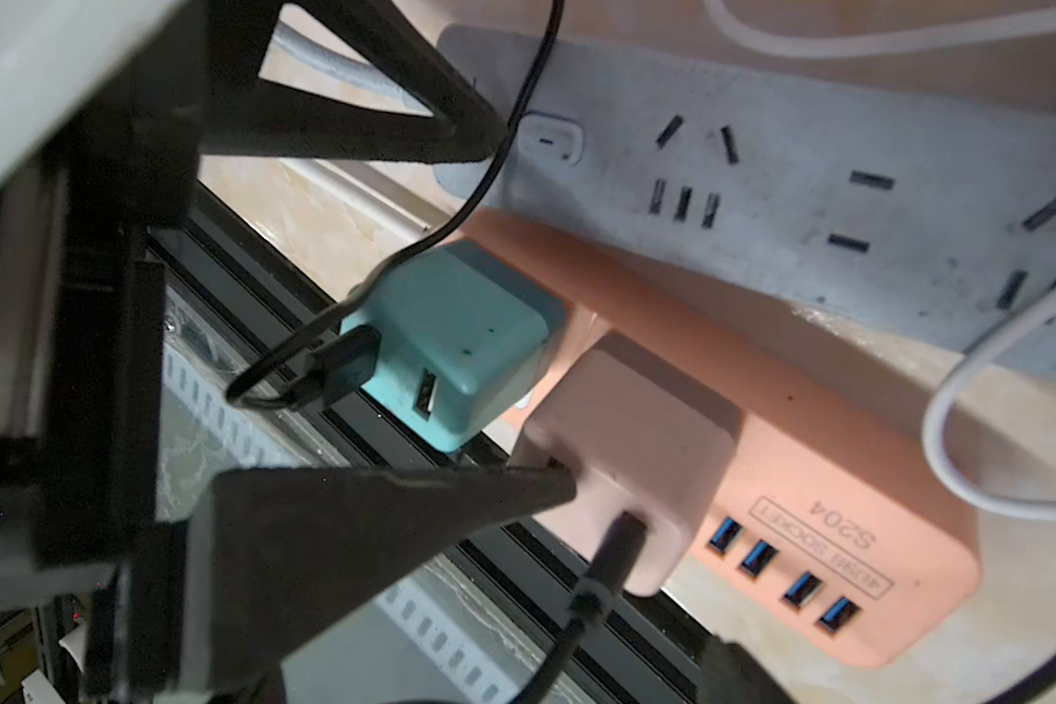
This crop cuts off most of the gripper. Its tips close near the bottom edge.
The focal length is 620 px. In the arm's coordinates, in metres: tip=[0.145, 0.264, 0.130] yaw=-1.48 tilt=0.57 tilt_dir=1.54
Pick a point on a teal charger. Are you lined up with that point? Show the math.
Teal charger: pixel (468, 324)
Spot straight below the gripper: (577, 572)
Error right in the picture ≈ -0.044 m
Error up in the picture ≈ 0.029 m
Picture right, in the arm's axes = (cos(yaw), sin(yaw)) = (cos(-1.48), sin(-1.48)) = (0.091, -0.996)
Picture up, in the arm's axes = (-sin(yaw), cos(yaw)) = (0.996, 0.091)
Move = error right × picture right + error up × picture up = -0.044 × (0.091, -0.996) + 0.029 × (0.996, 0.091) = (0.025, 0.046) m
Target = tip + move = (0.145, 0.264) + (0.025, 0.046) = (0.170, 0.310) m
Distance to move = √(0.025² + 0.046²) = 0.052 m
Lined up (within 0.02 m)? 0.052 ≥ 0.02, so no
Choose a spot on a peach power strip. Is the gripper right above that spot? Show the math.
Peach power strip: pixel (838, 533)
Spot straight below the gripper: (577, 572)
Error right in the picture ≈ 0.042 m
Error up in the picture ≈ -0.017 m, after correcting for the viewing angle (in raw pixels, the point is above the landing spot)
Picture right, in the arm's axes = (cos(yaw), sin(yaw)) = (cos(-1.48), sin(-1.48)) = (0.091, -0.996)
Picture up, in the arm's axes = (-sin(yaw), cos(yaw)) = (0.996, 0.091)
Move = error right × picture right + error up × picture up = 0.042 × (0.091, -0.996) + (-0.017) × (0.996, 0.091) = (-0.013, -0.043) m
Target = tip + move = (0.145, 0.264) + (-0.013, -0.043) = (0.132, 0.221) m
Distance to move = √((-0.013)² + (-0.043)²) = 0.045 m
Lined up (within 0.02 m)? 0.045 ≥ 0.02, so no
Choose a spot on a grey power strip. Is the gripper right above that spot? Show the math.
Grey power strip: pixel (900, 208)
Spot straight below the gripper: (577, 572)
Error right in the picture ≈ 0.037 m
Error up in the picture ≈ 0.058 m
Picture right, in the arm's axes = (cos(yaw), sin(yaw)) = (cos(-1.48), sin(-1.48)) = (0.091, -0.996)
Picture up, in the arm's axes = (-sin(yaw), cos(yaw)) = (0.996, 0.091)
Move = error right × picture right + error up × picture up = 0.037 × (0.091, -0.996) + 0.058 × (0.996, 0.091) = (0.061, -0.032) m
Target = tip + move = (0.145, 0.264) + (0.061, -0.032) = (0.206, 0.232) m
Distance to move = √(0.061² + (-0.032)²) = 0.069 m
Lined up (within 0.02 m)? 0.069 ≥ 0.02, so no
